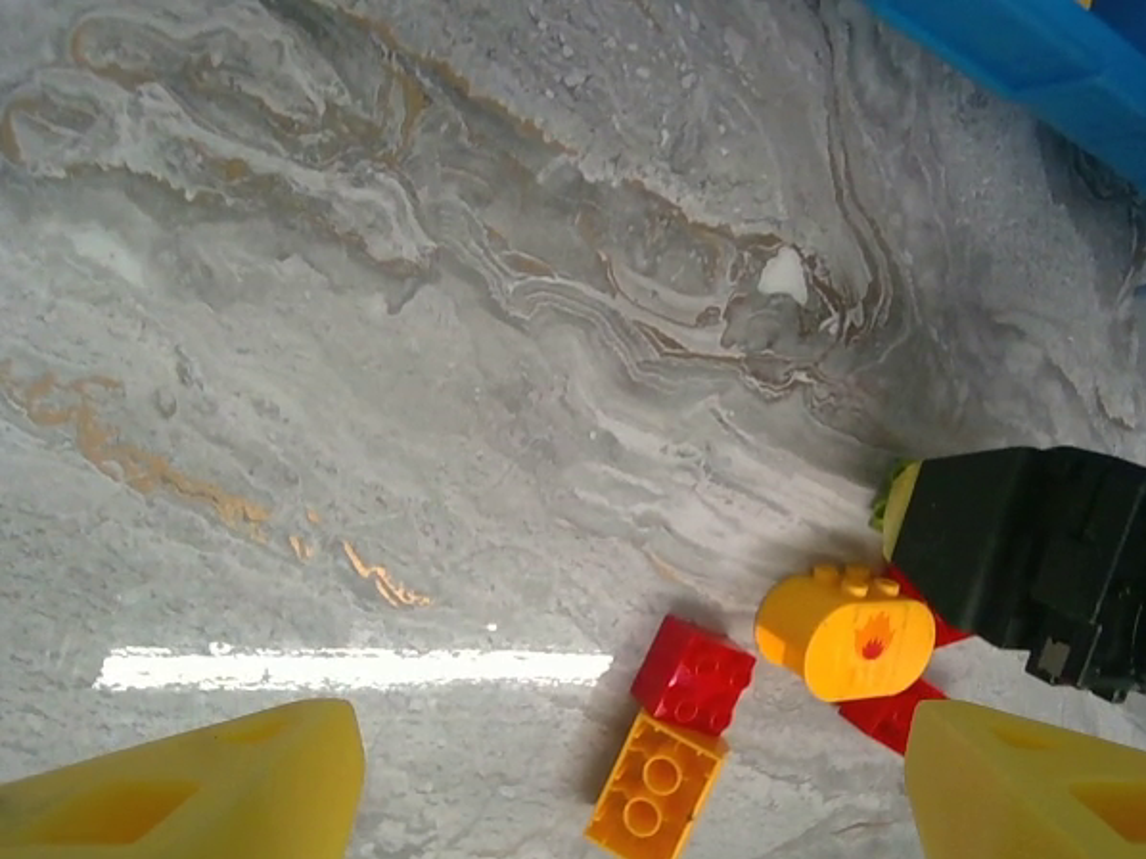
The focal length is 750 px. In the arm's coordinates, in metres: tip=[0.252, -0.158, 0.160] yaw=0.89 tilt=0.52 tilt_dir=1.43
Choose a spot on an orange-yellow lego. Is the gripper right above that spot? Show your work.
Orange-yellow lego: pixel (665, 767)
Spot straight below the gripper: (414, 496)
Gap right in the image ≈ 0.075 m
Gap up in the image ≈ -0.100 m
Image right, in the arm's axes = (cos(yaw), sin(yaw)) = (cos(0.89), sin(0.89)) = (0.629, 0.777)
Image up, in the arm's axes = (-sin(yaw), cos(yaw)) = (-0.777, 0.629)
Move = gap right × image right + gap up × image up = 0.075 × (0.629, 0.777) + (-0.100) × (-0.777, 0.629) = (0.125, -0.005) m
New position = tip + move = (0.252, -0.158) + (0.125, -0.005) = (0.377, -0.163) m
Distance to move = √(0.125² + (-0.005)²) = 0.125 m
Lined up (within 0.02 m)? 0.125 ≥ 0.02, so no
